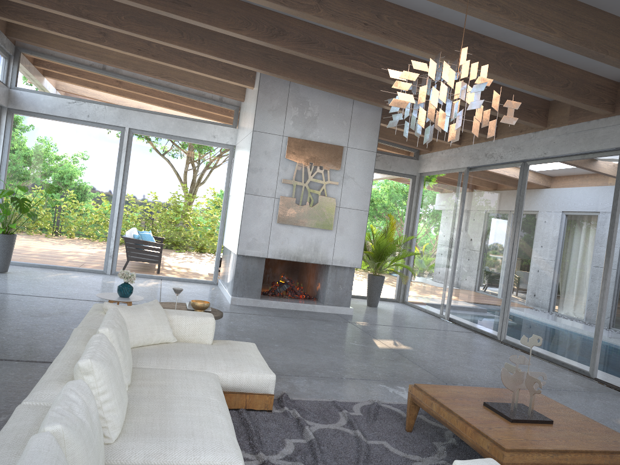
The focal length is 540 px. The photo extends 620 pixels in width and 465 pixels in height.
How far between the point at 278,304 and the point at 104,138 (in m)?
4.45

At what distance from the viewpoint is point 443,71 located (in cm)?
294

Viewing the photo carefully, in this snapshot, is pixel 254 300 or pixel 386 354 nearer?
pixel 386 354

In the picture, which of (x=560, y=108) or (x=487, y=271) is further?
(x=487, y=271)

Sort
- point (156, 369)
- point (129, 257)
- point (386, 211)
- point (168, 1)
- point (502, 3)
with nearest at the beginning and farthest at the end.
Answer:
1. point (156, 369)
2. point (502, 3)
3. point (168, 1)
4. point (129, 257)
5. point (386, 211)

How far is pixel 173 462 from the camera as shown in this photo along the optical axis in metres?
2.32

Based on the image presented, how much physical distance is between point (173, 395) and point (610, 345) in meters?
9.04

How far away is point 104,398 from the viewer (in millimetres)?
2345

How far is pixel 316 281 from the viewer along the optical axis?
30.6 ft

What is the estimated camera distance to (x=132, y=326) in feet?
12.8

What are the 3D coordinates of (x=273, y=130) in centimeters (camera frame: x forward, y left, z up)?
(828, 56, 157)

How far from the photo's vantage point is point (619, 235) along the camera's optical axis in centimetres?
1131

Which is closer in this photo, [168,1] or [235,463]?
[235,463]

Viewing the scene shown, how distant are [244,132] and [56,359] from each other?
685 centimetres

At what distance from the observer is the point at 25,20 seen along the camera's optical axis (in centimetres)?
774

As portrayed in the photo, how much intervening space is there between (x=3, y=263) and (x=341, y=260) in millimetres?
5253

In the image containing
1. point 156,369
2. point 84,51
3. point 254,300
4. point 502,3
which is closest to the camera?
point 156,369

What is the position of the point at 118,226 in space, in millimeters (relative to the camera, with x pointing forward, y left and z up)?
(9759, 3472, 116)

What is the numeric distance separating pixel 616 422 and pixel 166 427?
4073 millimetres

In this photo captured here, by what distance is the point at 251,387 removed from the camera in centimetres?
376

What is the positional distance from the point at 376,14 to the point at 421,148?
5.39 metres

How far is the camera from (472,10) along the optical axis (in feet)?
14.9

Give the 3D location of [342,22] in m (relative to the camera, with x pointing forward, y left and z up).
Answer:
(5.43, -0.33, 2.12)
